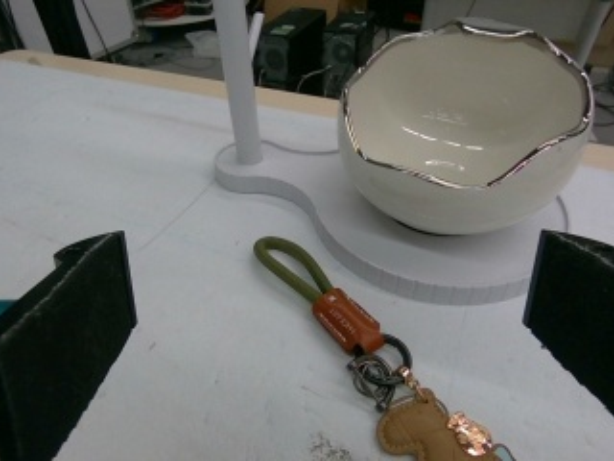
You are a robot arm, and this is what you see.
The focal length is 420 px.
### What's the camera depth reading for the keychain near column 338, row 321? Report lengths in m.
I'd say 0.22 m.

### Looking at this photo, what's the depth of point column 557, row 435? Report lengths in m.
0.19 m.

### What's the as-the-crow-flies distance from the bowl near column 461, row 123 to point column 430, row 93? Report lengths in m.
About 0.03 m apart.

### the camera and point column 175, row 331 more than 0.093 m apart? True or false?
True

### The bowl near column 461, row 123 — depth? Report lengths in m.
The bowl near column 461, row 123 sits about 0.29 m away.

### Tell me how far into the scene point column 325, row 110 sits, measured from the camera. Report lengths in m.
0.47 m.

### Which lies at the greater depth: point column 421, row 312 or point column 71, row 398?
Farther: point column 421, row 312

